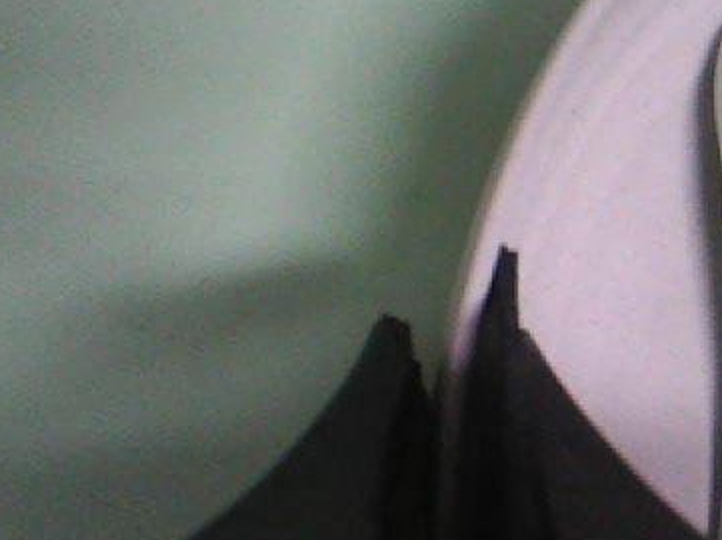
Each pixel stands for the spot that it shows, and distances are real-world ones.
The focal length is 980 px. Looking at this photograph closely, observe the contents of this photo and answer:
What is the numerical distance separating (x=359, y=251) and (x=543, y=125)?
0.04 metres

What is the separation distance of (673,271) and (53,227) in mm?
99

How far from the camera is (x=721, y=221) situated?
6.66 inches

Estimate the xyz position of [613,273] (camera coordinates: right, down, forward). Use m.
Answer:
(0.042, 0.001, 0.160)

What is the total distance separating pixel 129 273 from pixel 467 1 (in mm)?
76

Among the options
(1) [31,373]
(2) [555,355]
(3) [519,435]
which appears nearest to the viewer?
(3) [519,435]

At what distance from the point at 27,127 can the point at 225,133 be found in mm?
27

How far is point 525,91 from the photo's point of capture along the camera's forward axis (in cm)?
17.5

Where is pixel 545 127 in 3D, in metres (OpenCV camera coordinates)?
(0.027, -0.021, 0.141)

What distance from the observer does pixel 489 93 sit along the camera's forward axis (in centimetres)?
17.1

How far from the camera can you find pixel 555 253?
0.503 ft

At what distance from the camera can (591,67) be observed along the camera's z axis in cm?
14.9

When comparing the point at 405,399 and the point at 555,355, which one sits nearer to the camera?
the point at 405,399

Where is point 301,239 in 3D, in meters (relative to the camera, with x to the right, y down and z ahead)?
(-0.009, -0.005, 0.152)

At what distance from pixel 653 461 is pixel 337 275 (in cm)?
6.2

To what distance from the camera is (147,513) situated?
138 mm

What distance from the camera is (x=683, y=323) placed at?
0.547 ft

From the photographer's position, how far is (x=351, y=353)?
0.15 meters

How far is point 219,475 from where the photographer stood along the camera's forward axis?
0.14 m

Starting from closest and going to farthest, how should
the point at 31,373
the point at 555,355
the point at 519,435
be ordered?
1. the point at 519,435
2. the point at 31,373
3. the point at 555,355

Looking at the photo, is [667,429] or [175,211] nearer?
[175,211]
